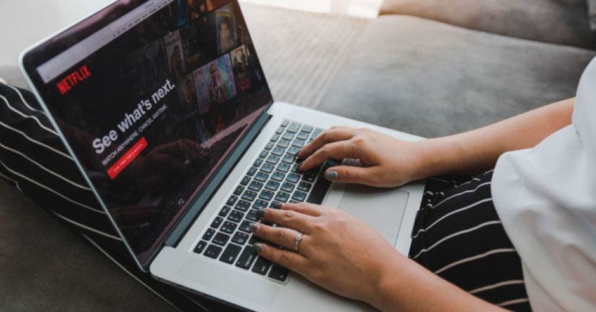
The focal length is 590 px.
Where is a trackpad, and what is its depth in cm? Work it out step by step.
Position in the image: (376, 208)
Endpoints: (344, 193), (401, 219)
Size in the image = sqrt((401 - 344)**2 + (219 - 193)**2) = 63 px
Physical size ~ 7.6 cm
Depth = focal length * physical size / size in the image = 590 * 7.6 / 63 = 71.2 cm
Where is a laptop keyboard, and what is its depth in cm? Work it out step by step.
Position in the image: (261, 196)
Endpoints: (224, 262), (313, 127)
Size in the image = sqrt((313 - 224)**2 + (262 - 127)**2) = 162 px
Physical size ~ 19.7 cm
Depth = focal length * physical size / size in the image = 590 * 19.7 / 162 = 71.7 cm
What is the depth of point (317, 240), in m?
0.628
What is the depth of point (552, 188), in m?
0.576
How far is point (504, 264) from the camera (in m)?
0.609
